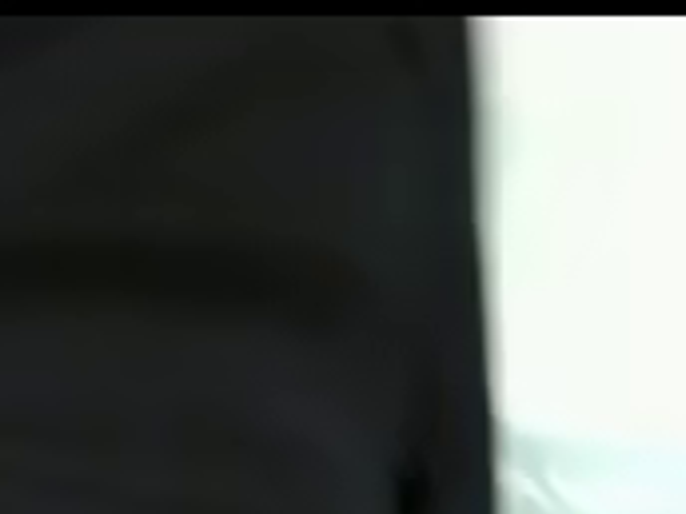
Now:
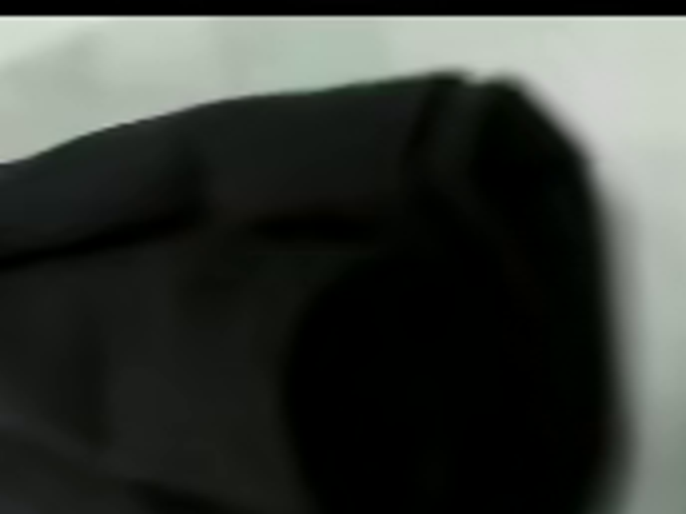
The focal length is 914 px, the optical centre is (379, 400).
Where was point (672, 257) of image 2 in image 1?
[496, 53]
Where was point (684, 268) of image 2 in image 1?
[503, 62]
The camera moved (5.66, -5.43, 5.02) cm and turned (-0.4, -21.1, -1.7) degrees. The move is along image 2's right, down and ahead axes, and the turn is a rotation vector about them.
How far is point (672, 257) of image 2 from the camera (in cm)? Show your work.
In image 1: (496, 53)
Lens distortion: small
With the camera's turn undone = (496, 53) rotated by (0.4, 21.1, 1.7) degrees = (887, 9)
Parallax in y = 9 − 257 = -248 px
Pixels from centre = 9 − 400 = -391 px
Depth = (focal length × move down − pixels from centre × move ahead) / parallax = (914 × (-5.43) − (-391) × 5.02) / (-248) = (-4963.02 − (-1962.82)) / (-248) = -3000.2 / (-248) = 12.1 cm
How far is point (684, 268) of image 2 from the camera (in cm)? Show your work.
In image 1: (503, 62)
Lens distortion: small
With the camera's turn undone = (503, 62) rotated by (0.4, 21.1, 1.7) degrees = (895, 19)
Parallax in y = 19 − 268 = -249 px
Pixels from centre = 19 − 400 = -381 px
Depth = (focal length × move down − pixels from centre × move ahead) / parallax = (914 × (-5.43) − (-381) × 5.02) / (-249) = (-4963.02 − (-1912.62)) / (-249) = -3050.4 / (-249) = 12.3 cm
